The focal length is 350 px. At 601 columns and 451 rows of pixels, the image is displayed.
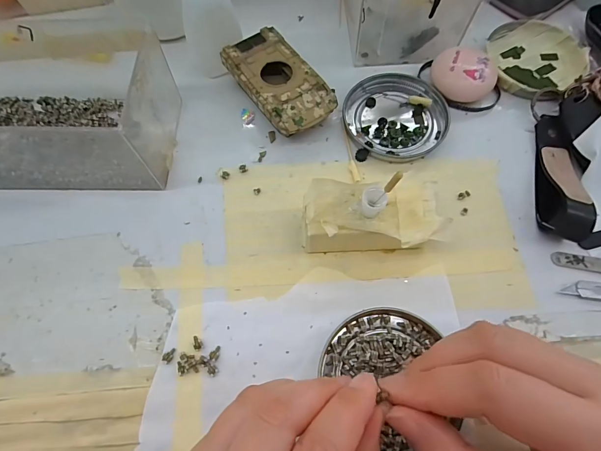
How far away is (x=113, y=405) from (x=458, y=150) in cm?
28.3

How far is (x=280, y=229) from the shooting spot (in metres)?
0.24

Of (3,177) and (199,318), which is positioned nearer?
(199,318)

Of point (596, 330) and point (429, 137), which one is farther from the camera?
point (429, 137)

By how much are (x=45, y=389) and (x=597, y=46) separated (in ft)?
1.55

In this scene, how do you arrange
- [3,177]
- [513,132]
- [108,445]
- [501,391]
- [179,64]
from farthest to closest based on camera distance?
[179,64] > [513,132] > [3,177] > [108,445] > [501,391]

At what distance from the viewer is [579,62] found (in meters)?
0.29

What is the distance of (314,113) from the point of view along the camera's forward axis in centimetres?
26.0

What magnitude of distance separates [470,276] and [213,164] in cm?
19.6

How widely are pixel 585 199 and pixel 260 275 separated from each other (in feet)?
0.70

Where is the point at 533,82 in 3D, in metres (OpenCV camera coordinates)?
(0.192, -0.118, 0.292)

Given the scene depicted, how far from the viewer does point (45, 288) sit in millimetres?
233

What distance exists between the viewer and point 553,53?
0.30 metres

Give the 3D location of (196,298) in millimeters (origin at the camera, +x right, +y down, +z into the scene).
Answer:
(-67, 47, 228)

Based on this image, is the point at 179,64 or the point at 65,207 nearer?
the point at 65,207

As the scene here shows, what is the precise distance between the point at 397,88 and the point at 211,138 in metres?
0.16

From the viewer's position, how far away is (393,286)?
8.94 inches

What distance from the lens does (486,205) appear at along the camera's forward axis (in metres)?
0.25

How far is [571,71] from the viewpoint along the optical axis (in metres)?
0.29

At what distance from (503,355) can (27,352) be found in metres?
0.26

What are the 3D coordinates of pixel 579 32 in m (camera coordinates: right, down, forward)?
(0.240, -0.166, 0.306)

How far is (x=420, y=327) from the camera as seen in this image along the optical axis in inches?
8.32

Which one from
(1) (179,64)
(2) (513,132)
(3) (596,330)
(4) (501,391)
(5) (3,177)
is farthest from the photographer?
(1) (179,64)
